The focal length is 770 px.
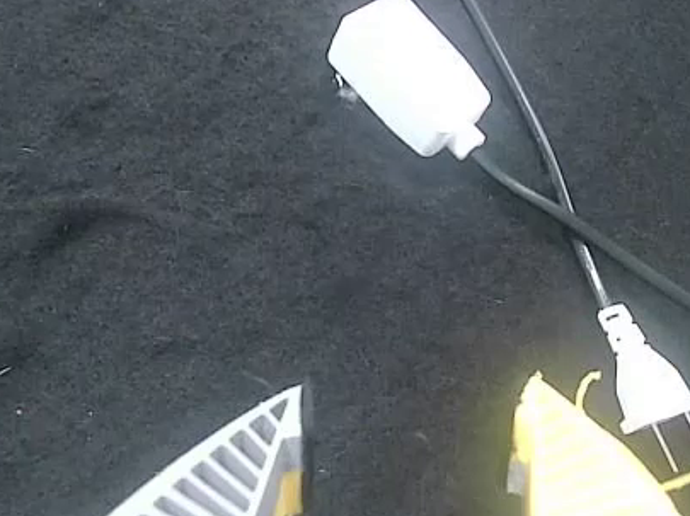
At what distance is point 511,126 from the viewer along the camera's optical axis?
28.2 centimetres

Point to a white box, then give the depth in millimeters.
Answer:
(409, 70), 248 millimeters

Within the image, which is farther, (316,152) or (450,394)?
(316,152)

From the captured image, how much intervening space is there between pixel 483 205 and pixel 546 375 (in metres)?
0.06

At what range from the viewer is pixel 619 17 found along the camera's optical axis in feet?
1.08

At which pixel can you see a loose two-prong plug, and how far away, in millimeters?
(648,394), 236 millimeters

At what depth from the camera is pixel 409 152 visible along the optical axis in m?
0.27

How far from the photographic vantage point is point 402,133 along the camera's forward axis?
0.26 m

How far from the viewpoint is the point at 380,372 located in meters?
0.22

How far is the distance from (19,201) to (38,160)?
1.5 cm

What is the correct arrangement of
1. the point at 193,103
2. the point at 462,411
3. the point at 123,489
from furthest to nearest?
the point at 193,103, the point at 462,411, the point at 123,489

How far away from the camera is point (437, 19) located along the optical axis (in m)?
0.30

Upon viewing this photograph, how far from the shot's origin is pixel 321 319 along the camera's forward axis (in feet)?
0.74

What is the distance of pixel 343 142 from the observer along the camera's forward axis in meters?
0.26

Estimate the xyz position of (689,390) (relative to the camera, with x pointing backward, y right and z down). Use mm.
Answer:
(-241, 110, 42)

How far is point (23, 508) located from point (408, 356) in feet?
0.35

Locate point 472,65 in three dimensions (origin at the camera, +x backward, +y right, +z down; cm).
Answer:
(-29.1, 4.8, -7.2)

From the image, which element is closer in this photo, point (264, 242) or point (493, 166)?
point (264, 242)

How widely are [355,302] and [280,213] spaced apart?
3.7 cm
